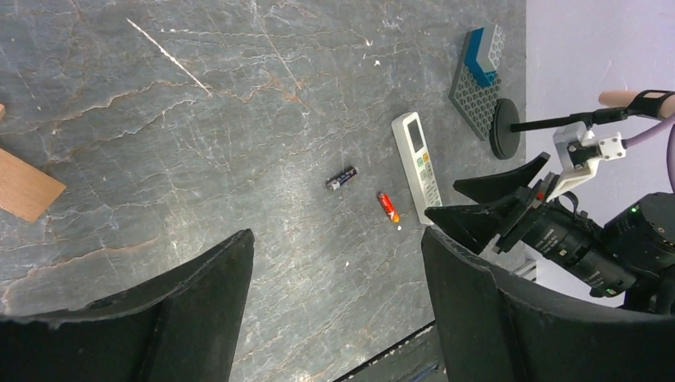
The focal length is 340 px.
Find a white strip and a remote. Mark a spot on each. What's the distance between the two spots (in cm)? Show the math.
White strip: pixel (132, 23), depth ≈ 22.7 cm
Remote: pixel (406, 126), depth ≈ 41.3 cm
Offset in the image plane ≈ 22.0 cm
Depth offset = 41.3 - 22.7 = 18.6 cm
Straight-line distance = sqrt(offset in the image plane^2 + depth offset^2) = sqrt(22.0^2 + 18.6^2) = 28.8 cm
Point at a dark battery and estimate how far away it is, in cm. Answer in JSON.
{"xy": [338, 181], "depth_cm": 35.3}
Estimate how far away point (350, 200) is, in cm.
37.7
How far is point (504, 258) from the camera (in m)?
0.684
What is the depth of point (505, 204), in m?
0.342
